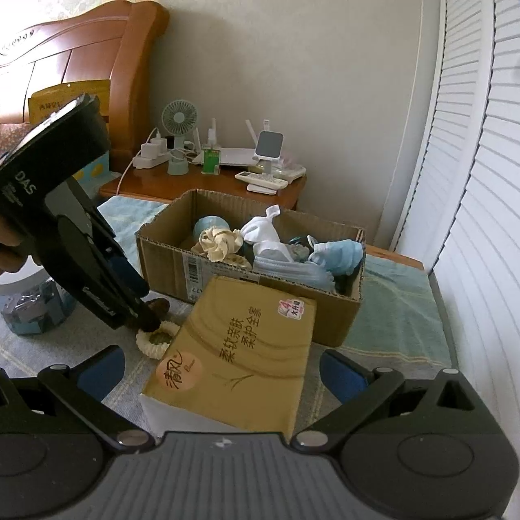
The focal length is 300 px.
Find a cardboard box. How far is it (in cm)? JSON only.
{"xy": [232, 370], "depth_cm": 18.5}
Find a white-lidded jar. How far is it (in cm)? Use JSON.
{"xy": [28, 299], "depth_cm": 24.7}
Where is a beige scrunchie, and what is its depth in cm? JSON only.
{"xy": [153, 350], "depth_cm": 25.6}
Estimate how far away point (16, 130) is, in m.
0.654
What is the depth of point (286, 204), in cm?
70.0
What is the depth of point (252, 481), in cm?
4.3
